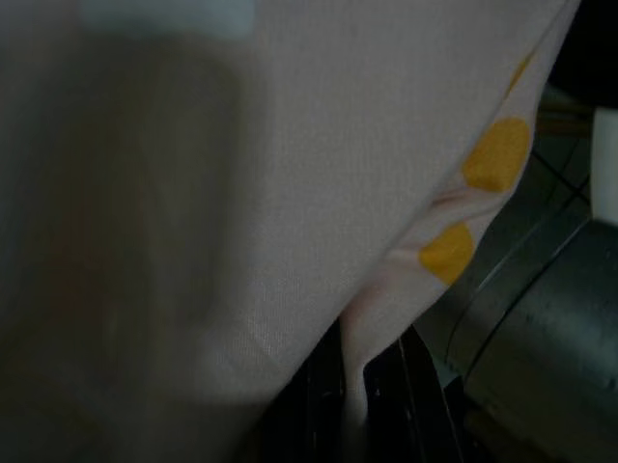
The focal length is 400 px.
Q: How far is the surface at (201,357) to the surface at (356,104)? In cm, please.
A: 5.0 cm or so.
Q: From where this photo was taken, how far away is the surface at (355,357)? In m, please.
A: Somewhere near 0.071 m.
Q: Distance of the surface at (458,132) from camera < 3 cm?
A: No
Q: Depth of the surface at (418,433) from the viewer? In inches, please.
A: Roughly 2.4 in.
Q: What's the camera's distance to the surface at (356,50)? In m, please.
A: The surface at (356,50) sits about 0.061 m away.
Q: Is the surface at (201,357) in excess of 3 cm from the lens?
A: Yes
